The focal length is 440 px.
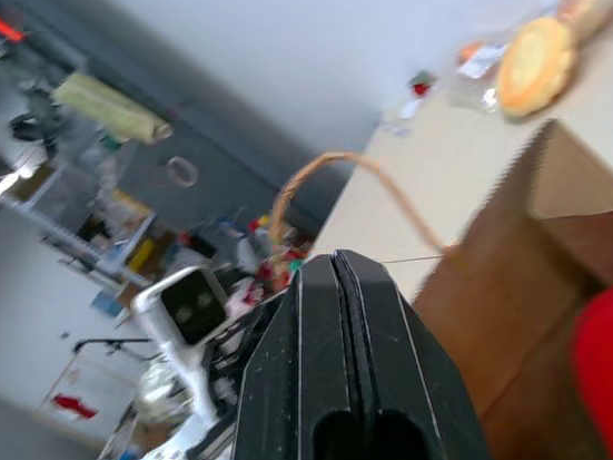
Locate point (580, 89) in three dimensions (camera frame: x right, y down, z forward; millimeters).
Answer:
(276, -142, 440)

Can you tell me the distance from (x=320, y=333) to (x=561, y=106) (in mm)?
487

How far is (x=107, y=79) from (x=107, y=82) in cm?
1.1

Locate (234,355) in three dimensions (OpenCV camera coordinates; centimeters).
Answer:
(-4.0, 7.0, 24.5)

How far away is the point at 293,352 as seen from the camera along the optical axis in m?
0.06

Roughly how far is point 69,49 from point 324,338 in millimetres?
1078

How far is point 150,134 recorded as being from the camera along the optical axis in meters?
1.00

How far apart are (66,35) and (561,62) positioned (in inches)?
36.33

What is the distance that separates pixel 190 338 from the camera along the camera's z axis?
261 mm

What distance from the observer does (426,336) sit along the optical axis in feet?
0.22

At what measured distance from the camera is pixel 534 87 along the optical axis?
1.547ft

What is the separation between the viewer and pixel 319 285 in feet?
0.25

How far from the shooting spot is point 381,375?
0.200 ft

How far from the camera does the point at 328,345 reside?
65mm

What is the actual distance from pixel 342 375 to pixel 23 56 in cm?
121.3

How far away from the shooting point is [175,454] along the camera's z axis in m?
0.29

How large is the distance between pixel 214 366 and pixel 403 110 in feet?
2.40

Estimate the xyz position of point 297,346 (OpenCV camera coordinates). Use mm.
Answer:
(-1, 17, 65)
